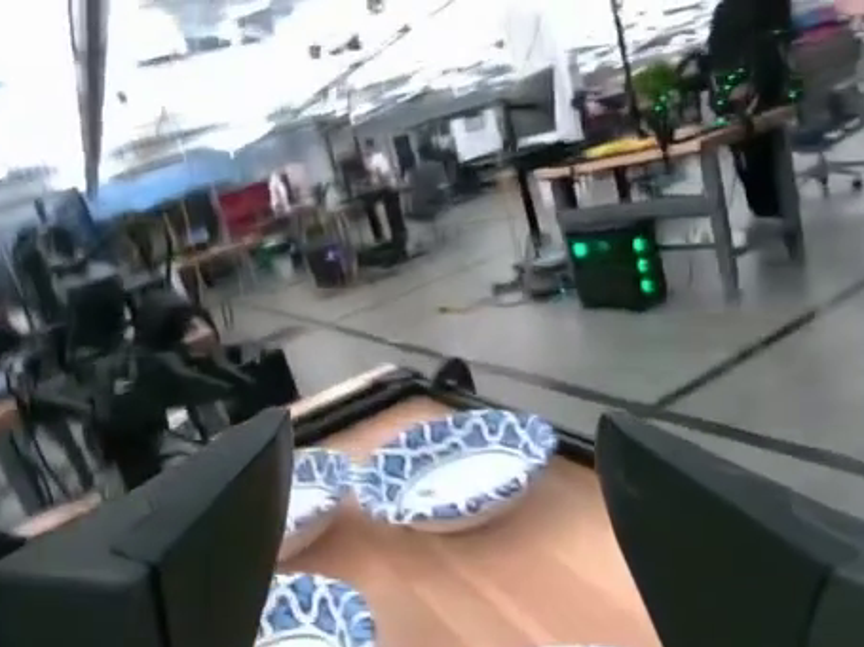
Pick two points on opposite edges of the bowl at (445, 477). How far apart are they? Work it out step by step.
Physical span ~ 17.2 cm
Edges: (359, 499), (555, 445)
Span in pixels = sqrt((555 - 359)**2 + (499 - 445)**2) = 203 px
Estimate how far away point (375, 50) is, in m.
5.07
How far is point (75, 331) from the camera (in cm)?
61.5
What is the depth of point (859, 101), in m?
4.28
